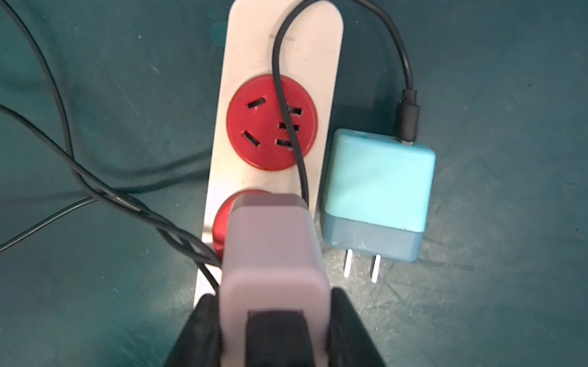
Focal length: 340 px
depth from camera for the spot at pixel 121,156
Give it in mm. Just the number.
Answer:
171
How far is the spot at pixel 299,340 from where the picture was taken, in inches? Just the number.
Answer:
2.9
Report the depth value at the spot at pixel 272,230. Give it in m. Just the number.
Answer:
0.093
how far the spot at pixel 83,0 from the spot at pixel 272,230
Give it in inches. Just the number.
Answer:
5.9
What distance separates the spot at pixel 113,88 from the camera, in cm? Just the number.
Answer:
16.2
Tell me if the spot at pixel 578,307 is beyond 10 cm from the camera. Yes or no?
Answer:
Yes
